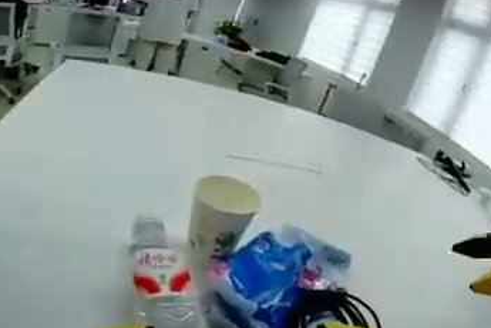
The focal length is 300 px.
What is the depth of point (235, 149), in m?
0.639
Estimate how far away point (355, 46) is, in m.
3.431
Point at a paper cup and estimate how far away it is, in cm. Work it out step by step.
Location: (226, 203)
Edge pixels: (192, 217), (248, 224)
Apparent span = sqrt((248 - 192)^2 + (224 - 217)^2) = 56 px
Real span ≈ 5.6 cm
Depth = focal length * real span / apparent span = 300 * 5.6 / 56 = 30.0 cm
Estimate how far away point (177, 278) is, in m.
0.223
